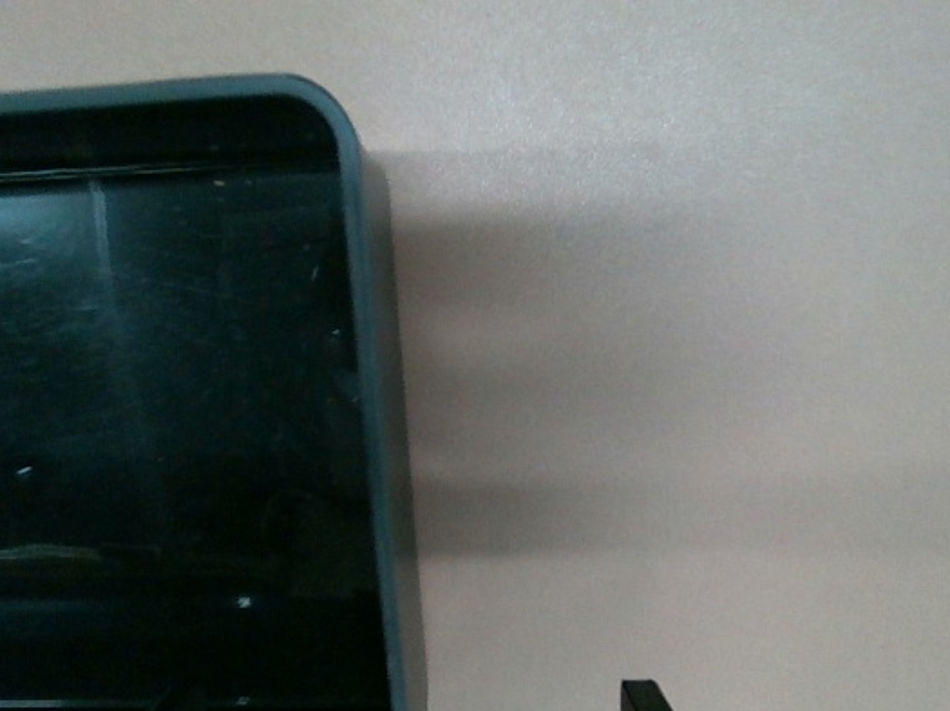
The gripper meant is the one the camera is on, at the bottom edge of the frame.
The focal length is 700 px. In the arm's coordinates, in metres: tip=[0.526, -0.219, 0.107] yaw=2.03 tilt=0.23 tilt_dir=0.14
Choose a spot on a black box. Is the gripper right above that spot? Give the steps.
Black box: at (113, 455)
Going straight down, the gripper lands at: (415, 685)
Gap right in the picture ≈ -0.130 m
Gap up in the picture ≈ 0.017 m
Picture right, in the arm's axes = (cos(yaw), sin(yaw)) = (cos(2.03), sin(2.03)) = (-0.443, 0.896)
Picture up, in the arm's axes = (-sin(yaw), cos(yaw)) = (-0.896, -0.443)
Move = gap right × picture right + gap up × picture up = -0.130 × (-0.443, 0.896) + 0.017 × (-0.896, -0.443) = (0.042, -0.124) m
Goal = tip + move = (0.526, -0.219) + (0.042, -0.124) = (0.568, -0.343) m
Length of the move = √(0.042² + (-0.124)²) = 0.131 m
Lined up (within 0.02 m)? 0.131 ≥ 0.02, so no
